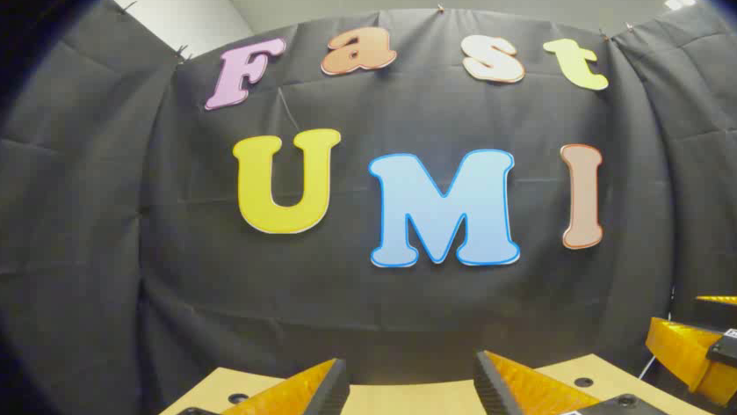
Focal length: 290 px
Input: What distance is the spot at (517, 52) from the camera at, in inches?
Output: Approximately 29.0 in
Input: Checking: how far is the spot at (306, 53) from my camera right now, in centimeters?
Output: Approximately 83.6 cm
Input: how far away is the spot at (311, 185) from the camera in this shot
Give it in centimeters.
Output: Approximately 78.0 cm
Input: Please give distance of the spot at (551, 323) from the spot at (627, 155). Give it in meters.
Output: Approximately 0.727 m
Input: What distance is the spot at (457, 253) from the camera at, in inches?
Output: Approximately 27.8 in
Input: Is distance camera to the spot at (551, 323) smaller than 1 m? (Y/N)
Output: Y
